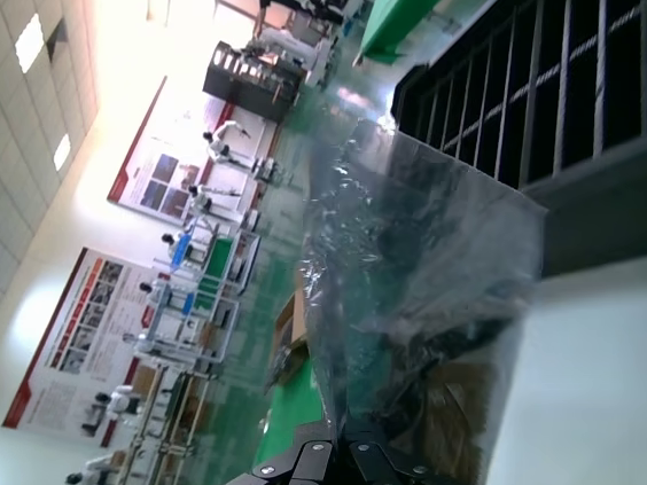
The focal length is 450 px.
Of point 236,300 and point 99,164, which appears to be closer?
point 236,300

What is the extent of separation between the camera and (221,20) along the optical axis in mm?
8180

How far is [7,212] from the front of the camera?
5803 millimetres

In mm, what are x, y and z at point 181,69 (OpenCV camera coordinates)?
(-2608, -3189, 8286)

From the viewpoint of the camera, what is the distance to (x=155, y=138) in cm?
785.7

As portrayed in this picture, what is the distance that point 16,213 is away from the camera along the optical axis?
19.960 feet

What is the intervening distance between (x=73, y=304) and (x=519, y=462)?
7.672 metres

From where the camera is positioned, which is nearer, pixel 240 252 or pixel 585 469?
pixel 585 469

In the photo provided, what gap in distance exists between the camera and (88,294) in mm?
7016

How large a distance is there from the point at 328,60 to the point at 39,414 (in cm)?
678.0

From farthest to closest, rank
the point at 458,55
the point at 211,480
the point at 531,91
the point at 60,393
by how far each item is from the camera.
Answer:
1. the point at 60,393
2. the point at 211,480
3. the point at 458,55
4. the point at 531,91

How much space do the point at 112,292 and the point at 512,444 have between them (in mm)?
7585

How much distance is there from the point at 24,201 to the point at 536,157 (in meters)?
7.245

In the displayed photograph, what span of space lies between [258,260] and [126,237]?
7.806 ft

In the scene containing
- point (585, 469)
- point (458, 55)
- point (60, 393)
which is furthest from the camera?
point (60, 393)

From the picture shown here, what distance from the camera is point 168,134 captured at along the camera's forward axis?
312.87 inches

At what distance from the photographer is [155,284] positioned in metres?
6.497

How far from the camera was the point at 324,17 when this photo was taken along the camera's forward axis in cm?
613.3

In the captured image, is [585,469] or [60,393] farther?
[60,393]

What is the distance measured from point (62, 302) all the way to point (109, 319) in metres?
0.736

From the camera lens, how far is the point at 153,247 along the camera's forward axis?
7.493 metres

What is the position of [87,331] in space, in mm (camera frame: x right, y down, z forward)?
(-3680, 1396, 6914)

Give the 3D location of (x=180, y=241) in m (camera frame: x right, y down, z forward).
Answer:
(-2.084, -0.017, 6.548)
